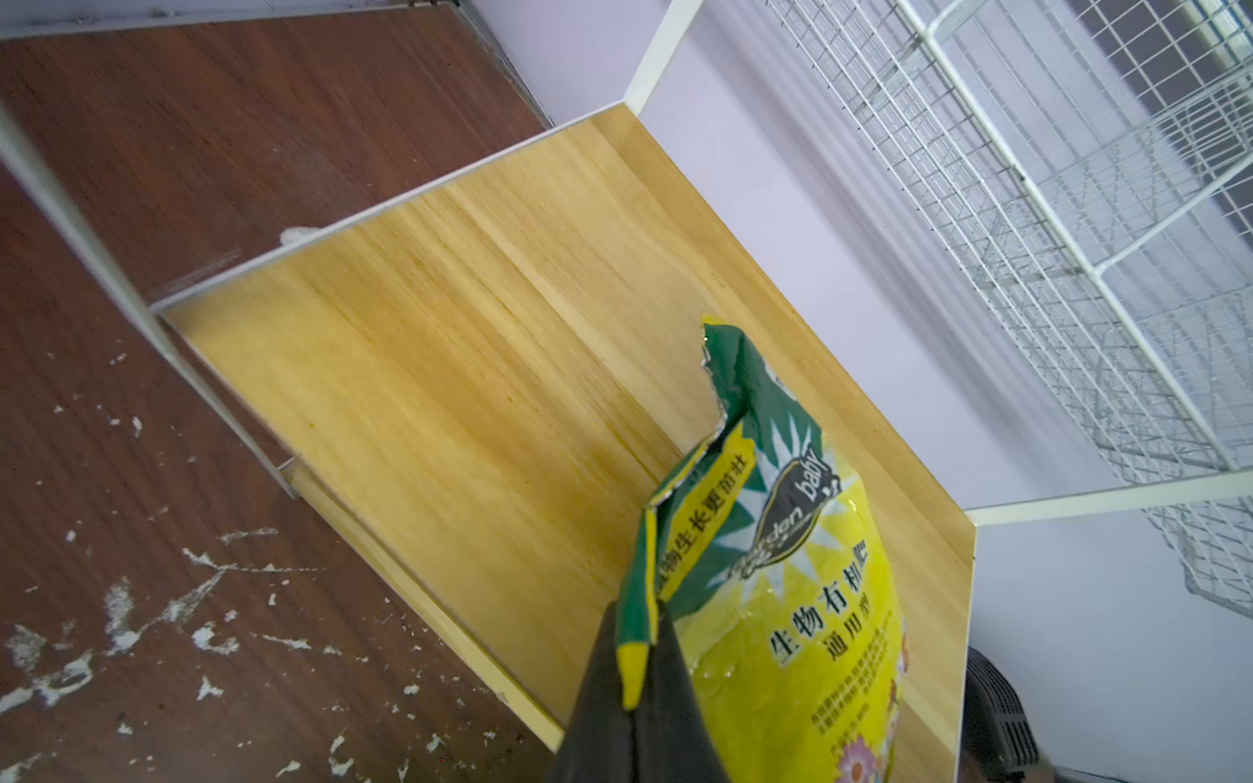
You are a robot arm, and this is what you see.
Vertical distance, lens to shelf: 130 millimetres.
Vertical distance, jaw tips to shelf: 36 millimetres.
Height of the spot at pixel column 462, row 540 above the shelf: 0 millimetres.
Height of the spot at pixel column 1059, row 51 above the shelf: 111 millimetres.
